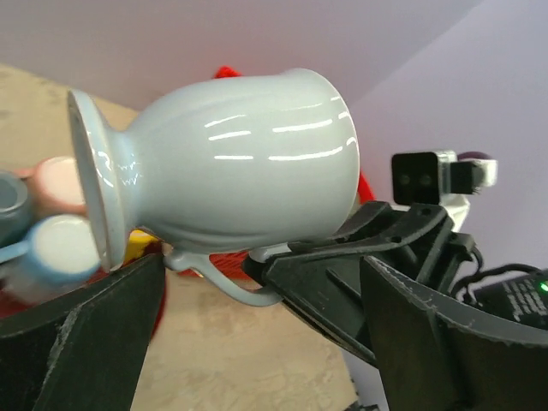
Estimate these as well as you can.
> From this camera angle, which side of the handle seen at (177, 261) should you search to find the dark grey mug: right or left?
left
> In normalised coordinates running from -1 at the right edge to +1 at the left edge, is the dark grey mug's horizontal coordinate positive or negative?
positive
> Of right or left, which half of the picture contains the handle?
left
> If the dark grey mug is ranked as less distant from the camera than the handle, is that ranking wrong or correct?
wrong
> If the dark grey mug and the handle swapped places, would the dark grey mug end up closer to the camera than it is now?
yes
